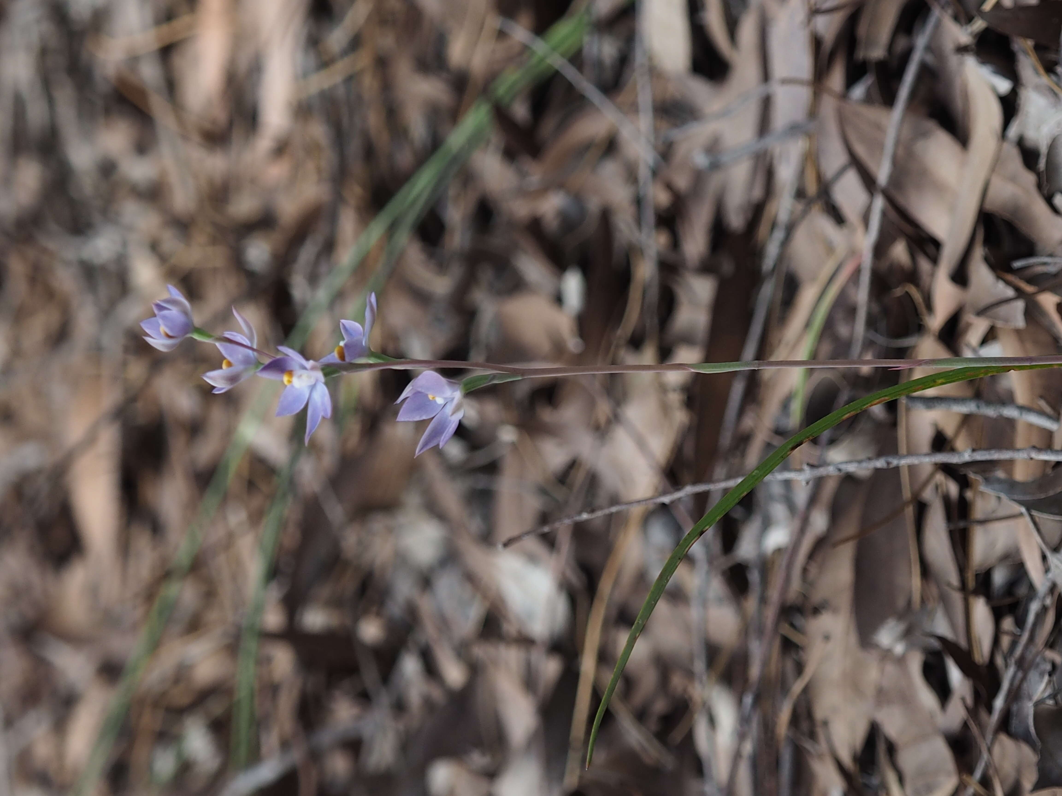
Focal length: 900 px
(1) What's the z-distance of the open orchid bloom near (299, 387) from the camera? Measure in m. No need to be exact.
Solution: Roughly 0.24 m from the viewpoint.
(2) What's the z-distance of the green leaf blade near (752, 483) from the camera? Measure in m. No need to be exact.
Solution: Roughly 0.23 m from the viewpoint.
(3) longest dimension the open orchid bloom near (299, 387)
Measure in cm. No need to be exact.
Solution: My estimate is 2 cm.
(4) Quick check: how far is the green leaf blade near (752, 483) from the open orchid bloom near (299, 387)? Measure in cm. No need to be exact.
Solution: 12 cm or so.
